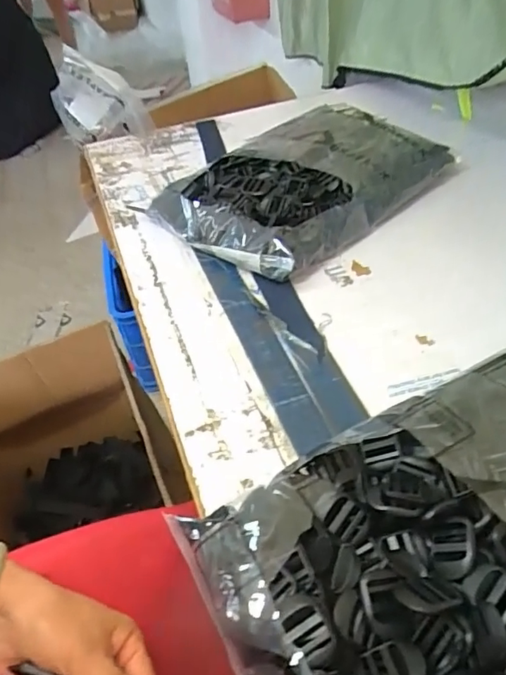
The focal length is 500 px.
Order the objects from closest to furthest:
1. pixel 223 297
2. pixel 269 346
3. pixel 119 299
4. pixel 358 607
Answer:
pixel 358 607, pixel 269 346, pixel 223 297, pixel 119 299

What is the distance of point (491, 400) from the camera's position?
1.283ft

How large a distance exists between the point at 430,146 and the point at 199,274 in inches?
14.96

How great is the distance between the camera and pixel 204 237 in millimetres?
620

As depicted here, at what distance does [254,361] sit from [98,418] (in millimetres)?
680

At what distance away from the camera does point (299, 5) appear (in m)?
1.414

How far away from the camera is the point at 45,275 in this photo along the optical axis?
6.261 feet

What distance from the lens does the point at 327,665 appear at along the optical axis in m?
0.288

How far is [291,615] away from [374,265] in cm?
46.4

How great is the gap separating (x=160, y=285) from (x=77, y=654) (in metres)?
0.396

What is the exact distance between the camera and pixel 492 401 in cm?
39.0

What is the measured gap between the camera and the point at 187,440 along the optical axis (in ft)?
1.471

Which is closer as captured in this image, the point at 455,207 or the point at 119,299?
the point at 455,207

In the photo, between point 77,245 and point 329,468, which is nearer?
point 329,468

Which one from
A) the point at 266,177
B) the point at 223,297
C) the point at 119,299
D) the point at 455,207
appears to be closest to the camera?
the point at 223,297

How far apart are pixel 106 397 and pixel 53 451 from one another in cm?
17.4

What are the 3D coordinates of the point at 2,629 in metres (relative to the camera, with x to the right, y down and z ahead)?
(-0.159, 0.186, 0.320)

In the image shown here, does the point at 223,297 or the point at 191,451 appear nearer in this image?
the point at 191,451

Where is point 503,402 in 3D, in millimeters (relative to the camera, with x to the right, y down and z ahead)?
(192, 50, 386)

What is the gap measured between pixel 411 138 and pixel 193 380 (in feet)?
1.526

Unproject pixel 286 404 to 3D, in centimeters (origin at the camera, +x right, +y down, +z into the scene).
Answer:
(3.1, 6.3, 46.8)

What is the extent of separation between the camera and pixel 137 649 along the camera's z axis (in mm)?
334

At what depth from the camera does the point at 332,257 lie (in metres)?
0.612
